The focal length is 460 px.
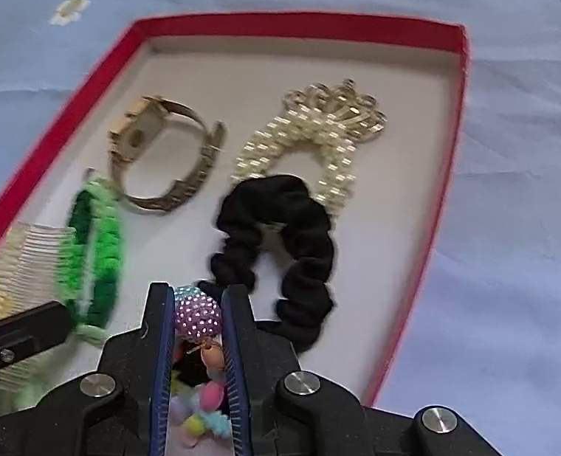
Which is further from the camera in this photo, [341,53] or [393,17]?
[341,53]

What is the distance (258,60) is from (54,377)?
20.1 cm

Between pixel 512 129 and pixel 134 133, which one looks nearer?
pixel 512 129

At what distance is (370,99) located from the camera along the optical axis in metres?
0.21

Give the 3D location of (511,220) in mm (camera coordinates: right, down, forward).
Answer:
(95, -1, 169)

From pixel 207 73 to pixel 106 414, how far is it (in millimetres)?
224

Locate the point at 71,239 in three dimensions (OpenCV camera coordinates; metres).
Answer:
(-0.102, 0.007, 0.208)

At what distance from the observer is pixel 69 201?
0.24m

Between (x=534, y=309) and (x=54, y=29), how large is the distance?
41.9cm

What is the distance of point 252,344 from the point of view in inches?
3.75

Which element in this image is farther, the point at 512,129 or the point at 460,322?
the point at 512,129

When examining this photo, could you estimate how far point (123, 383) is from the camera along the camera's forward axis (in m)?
0.08

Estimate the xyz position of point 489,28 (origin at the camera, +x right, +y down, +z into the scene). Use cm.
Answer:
(12.0, -10.3, 21.4)

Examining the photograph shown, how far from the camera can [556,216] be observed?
0.537 ft

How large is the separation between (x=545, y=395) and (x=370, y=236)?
0.313ft

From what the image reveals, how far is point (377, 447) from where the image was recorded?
2.81 inches

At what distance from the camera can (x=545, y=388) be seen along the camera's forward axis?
136mm

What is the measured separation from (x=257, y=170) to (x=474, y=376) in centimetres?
12.7

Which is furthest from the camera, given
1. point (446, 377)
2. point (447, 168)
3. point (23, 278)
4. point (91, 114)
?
point (91, 114)

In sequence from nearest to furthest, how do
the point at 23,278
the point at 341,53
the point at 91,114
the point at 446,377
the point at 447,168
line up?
the point at 446,377
the point at 447,168
the point at 23,278
the point at 341,53
the point at 91,114

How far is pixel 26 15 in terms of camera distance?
387 millimetres

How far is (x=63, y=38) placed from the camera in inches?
13.18

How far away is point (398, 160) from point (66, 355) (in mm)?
174
